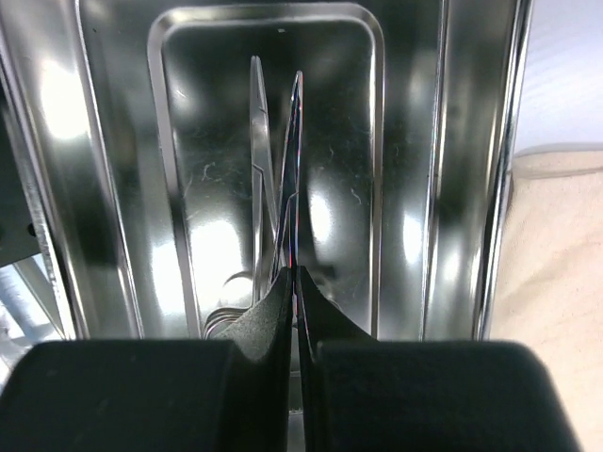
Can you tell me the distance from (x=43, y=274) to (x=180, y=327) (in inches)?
2.62

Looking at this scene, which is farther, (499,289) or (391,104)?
(499,289)

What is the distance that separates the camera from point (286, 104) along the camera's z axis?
15.0cm

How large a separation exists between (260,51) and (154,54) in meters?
0.041

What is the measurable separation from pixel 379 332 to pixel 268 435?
13.2 centimetres

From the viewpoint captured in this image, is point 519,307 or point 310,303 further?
point 519,307

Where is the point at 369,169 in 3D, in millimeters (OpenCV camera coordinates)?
(32, -24, 161)

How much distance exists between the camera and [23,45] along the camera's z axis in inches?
5.37

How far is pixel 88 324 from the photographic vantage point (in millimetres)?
168

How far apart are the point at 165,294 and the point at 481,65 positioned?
6.75 inches

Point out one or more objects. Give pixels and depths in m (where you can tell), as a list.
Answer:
- tray [452,188]: 0.164 m
- clamp [256,169]: 0.157 m
- thin steel instrument [297,169]

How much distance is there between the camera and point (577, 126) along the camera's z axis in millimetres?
160

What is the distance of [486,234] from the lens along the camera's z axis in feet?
0.556

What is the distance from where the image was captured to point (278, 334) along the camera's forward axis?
0.082m

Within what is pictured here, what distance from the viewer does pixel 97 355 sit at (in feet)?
0.111

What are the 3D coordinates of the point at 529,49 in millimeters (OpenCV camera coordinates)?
(96, -73, 149)

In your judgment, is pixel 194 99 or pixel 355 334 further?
pixel 194 99

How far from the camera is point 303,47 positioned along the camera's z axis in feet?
0.472
